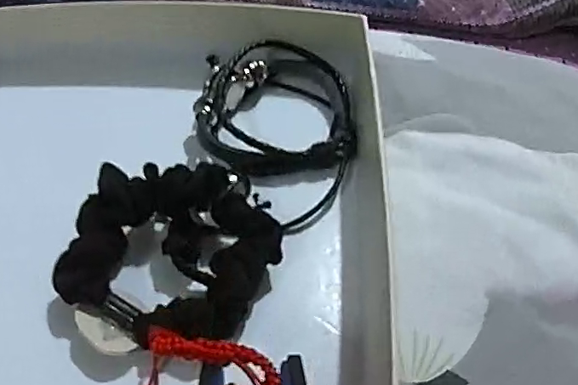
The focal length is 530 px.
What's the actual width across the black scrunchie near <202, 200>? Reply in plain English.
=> Around 6.2 centimeters across.
